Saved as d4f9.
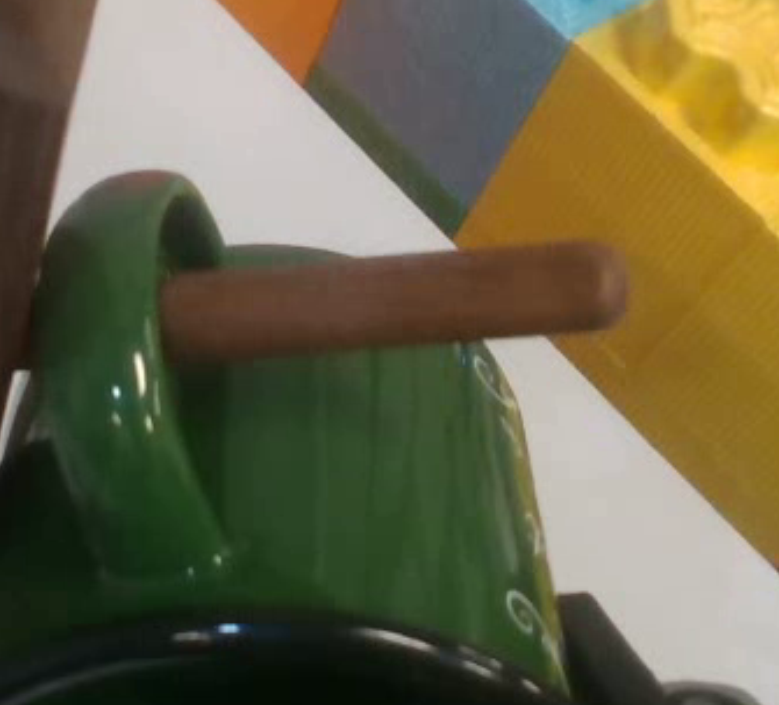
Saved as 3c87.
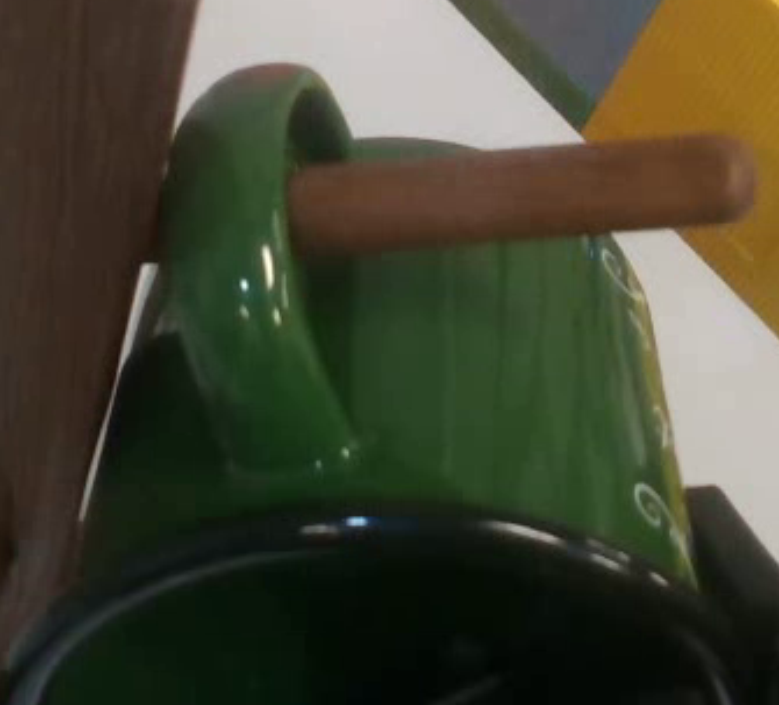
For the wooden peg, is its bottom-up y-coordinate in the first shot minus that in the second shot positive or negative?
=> Negative.
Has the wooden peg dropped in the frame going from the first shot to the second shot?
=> No.
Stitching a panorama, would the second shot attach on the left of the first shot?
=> Yes.
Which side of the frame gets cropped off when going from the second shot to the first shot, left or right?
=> Left.
